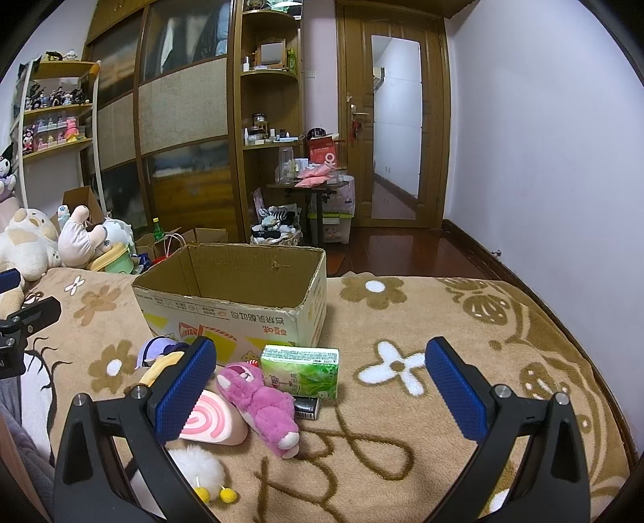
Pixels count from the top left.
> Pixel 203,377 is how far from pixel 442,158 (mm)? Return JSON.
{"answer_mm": 2160}
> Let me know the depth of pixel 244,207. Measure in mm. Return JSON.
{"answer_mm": 1331}
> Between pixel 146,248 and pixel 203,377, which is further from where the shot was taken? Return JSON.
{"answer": "pixel 146,248"}
